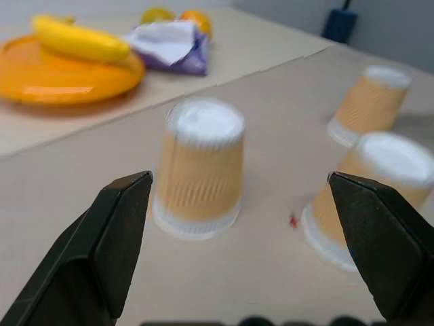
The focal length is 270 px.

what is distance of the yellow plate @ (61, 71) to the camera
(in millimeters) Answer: 293mm.
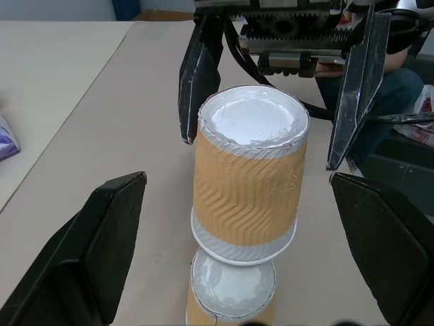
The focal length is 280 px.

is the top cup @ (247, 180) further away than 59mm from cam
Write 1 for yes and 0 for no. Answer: 1
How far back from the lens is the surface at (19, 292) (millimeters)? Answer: 54mm.
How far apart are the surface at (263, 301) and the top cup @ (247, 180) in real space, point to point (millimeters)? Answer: 88mm.
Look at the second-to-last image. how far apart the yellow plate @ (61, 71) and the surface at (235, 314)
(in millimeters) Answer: 300mm.
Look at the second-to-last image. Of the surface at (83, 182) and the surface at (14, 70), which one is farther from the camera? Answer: The surface at (14, 70).
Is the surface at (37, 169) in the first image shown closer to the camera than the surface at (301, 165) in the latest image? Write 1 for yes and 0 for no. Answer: 0
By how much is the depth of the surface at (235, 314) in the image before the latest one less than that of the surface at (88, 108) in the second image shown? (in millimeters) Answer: 259mm.
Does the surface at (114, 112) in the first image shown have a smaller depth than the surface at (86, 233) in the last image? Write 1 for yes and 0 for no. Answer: 0
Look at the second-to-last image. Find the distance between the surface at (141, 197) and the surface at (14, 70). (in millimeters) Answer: 293mm.
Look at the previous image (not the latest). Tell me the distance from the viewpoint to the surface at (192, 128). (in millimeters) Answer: 168mm.
